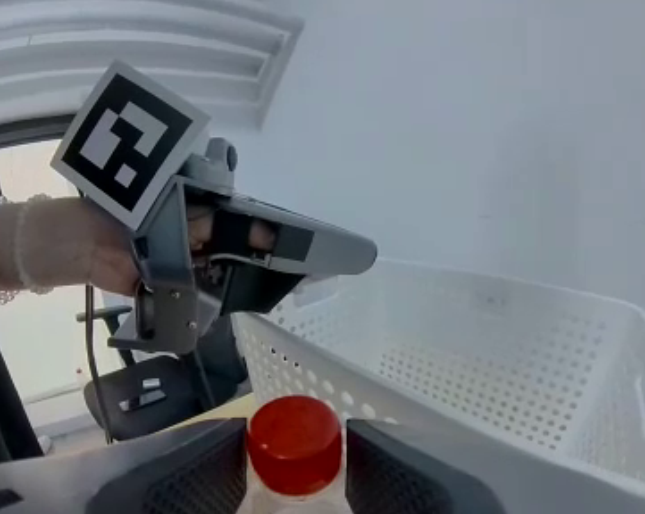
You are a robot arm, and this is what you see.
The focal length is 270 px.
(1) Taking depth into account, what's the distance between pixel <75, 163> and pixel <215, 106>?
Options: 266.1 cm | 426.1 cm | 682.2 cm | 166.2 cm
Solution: 166.2 cm
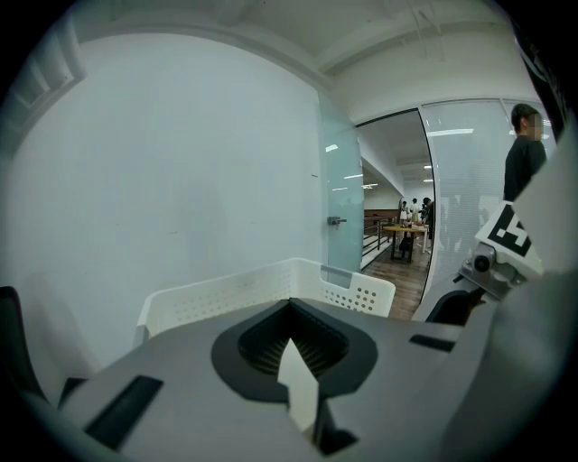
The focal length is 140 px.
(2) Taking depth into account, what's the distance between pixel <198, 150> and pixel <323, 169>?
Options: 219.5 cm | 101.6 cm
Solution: 101.6 cm
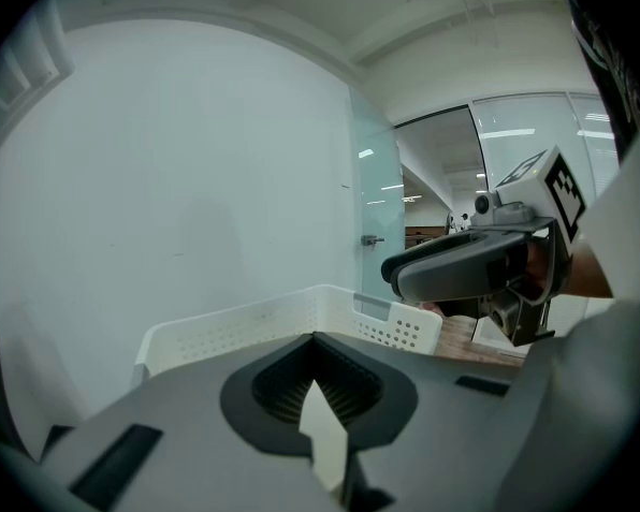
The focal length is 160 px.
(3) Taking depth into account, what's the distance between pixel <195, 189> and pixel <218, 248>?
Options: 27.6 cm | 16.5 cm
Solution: 27.6 cm
